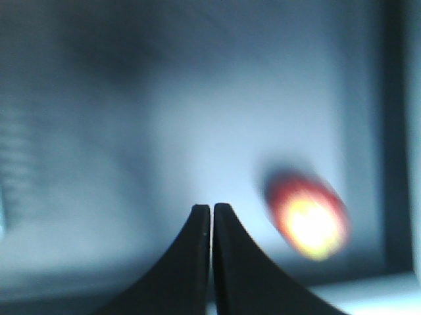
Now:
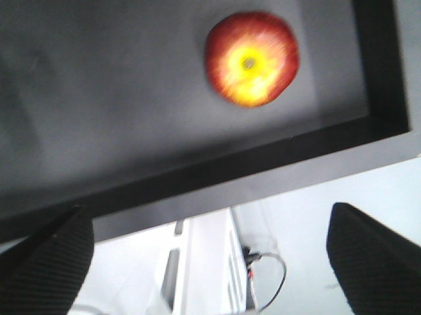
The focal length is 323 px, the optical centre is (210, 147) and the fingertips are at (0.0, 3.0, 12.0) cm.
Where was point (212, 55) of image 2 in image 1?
[279, 200]
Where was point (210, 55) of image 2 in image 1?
[276, 199]
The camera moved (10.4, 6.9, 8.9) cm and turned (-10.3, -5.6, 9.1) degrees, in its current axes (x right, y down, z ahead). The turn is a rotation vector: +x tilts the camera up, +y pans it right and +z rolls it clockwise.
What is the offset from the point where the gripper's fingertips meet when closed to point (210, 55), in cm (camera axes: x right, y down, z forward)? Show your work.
Match in image 1: (276, 199)
Lens distortion: small
Without the rotation = (276, 199) rotated by (10.3, 5.6, -9.1) degrees = (312, 127)
Disparity in x = 312 - 210 = 102 px
Pixels from centre = 312 - 210 = 102 px
Depth = (focal length * move right - pixels from centre * move ahead) / disparity = (323 * 10.4 - 102 * 8.9) / 102 = (3359.2 - 907.8) / 102 = 2451.4 / 102 = 24.0 cm
Right of the camera = (x - centre x) * depth / focal length = (210 - 210) * 24.0 / 323 = 0.0 cm
Down from the camera = (y - centre y) * depth / focal length = (55 - 147) * 24.0 / 323 = -6.8 cm
Offset = (right, down, depth) - fingertips = (0.0, -6.8, 24.0) - (0.0, 3.0, 12.0) = (0.0, -9.8, 12.0) cm
Would closing now pinch that exact spot? no
